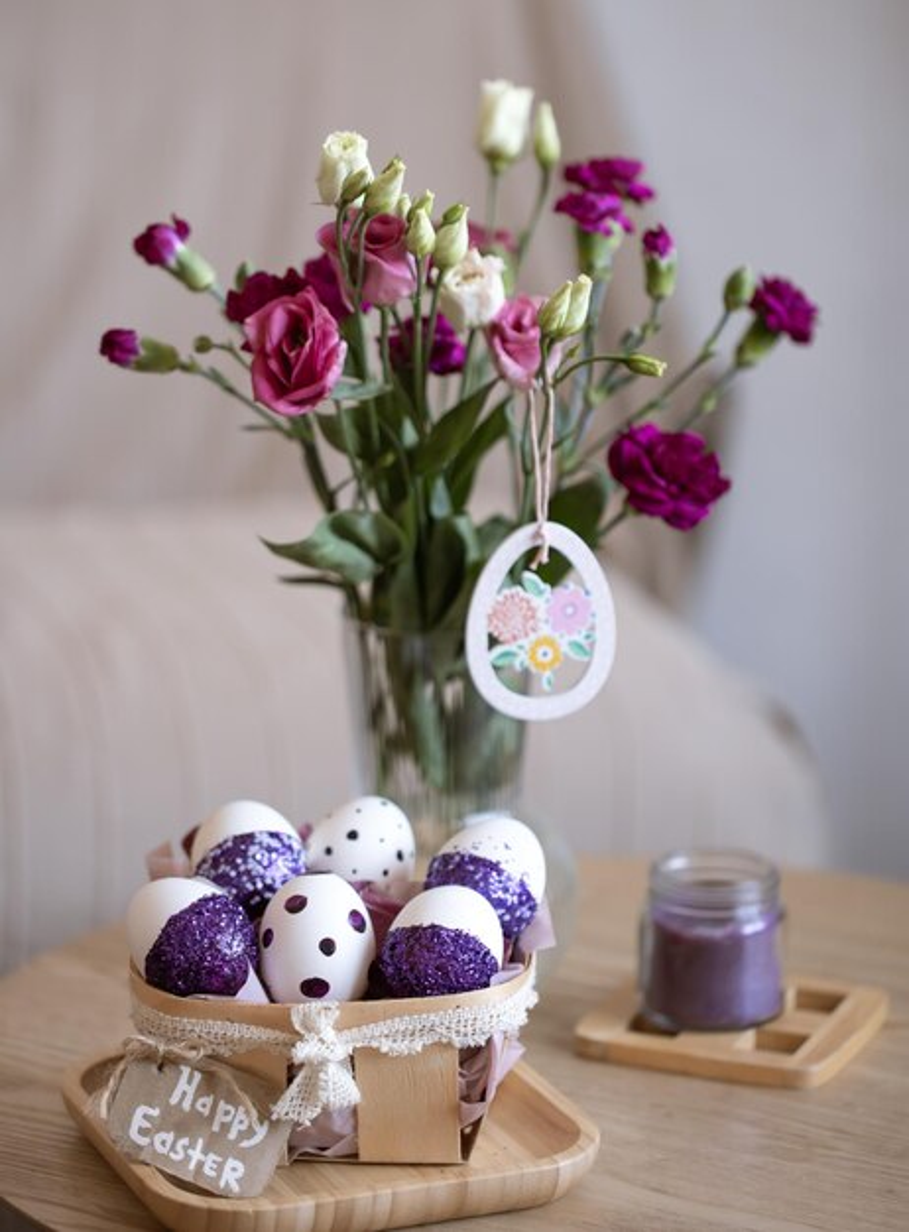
1. How distant is the clear glass vase seen at x=443, y=750 from the square wooden trivet seen at x=748, y=1051?
0.20 m
2. How distant is the egg-shaped paper tag seen at x=540, y=626 from the lace ribbon seen at x=325, y=1042?
0.23 m
3. When you look at this photo, can you tell me which of the two, the clear glass vase seen at x=443, y=750 or the lace ribbon seen at x=325, y=1042, is positioned farther away from the camera that took it?
The clear glass vase
4. Guess the length of the clear glass vase seen at x=443, y=750.
0.18 m
5. Tell me if the egg-shaped paper tag seen at x=540, y=626 would slide into a 0.1 m opening without touching the sides.
Yes
6. Not the length, the width: how wide is the bouquet of flowers seen at x=461, y=382?
0.32 m
7. Can you tell how far the square wooden trivet seen at x=748, y=1051 is from the camera?
1.20 m
